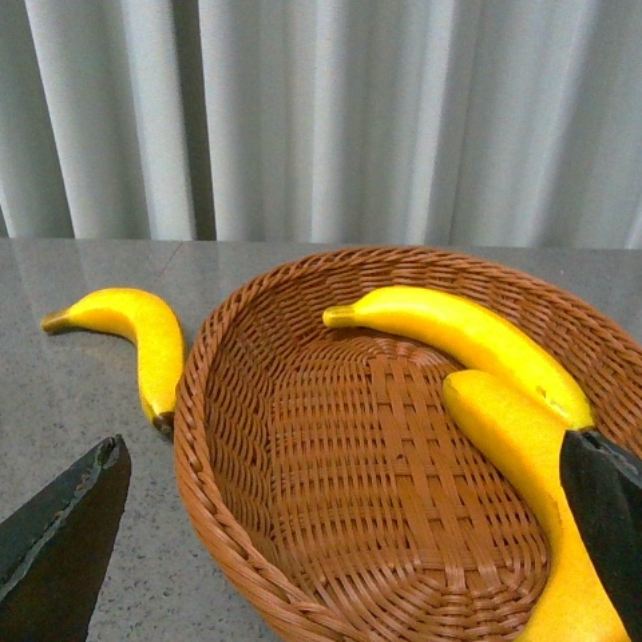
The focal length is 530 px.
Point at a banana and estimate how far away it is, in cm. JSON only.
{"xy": [467, 331], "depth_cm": 35.9}
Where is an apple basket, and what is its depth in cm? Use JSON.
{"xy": [340, 498], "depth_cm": 27.8}
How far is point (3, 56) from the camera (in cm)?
57.2
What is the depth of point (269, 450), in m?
0.305
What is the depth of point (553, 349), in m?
0.362
